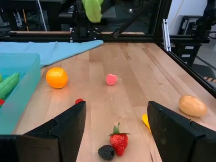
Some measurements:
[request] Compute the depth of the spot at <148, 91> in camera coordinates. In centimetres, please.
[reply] 39.8
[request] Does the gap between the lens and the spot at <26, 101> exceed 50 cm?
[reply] no
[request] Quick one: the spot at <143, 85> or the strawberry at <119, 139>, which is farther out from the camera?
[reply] spot at <143, 85>
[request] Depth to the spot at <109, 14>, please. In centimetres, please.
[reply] 98.1
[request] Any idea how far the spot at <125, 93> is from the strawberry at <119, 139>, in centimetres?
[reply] 16.0
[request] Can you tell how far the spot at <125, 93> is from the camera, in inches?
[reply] 15.2
